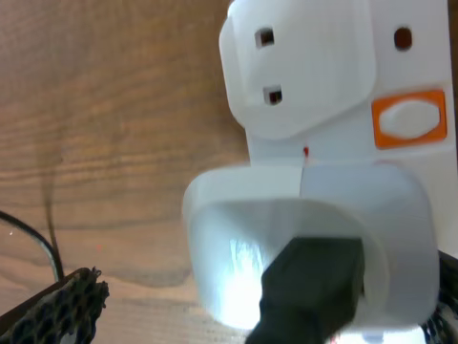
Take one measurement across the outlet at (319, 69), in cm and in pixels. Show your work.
Actual size ~ 4.8 cm
Edge pixels: (223, 69), (375, 69)
Size in the image = 375 - 223 = 152 px
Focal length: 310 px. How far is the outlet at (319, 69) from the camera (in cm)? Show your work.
Distance from the camera = focal length * actual size / size in the image = 310 * 4.8 / 152 = 9.8 cm
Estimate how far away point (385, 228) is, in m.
0.069
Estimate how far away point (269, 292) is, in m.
0.050
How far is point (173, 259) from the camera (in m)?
0.166
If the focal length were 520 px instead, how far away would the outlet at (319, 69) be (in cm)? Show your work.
Distance from the camera = focal length * actual size / size in the image = 520 * 4.8 / 152 = 16.4 cm
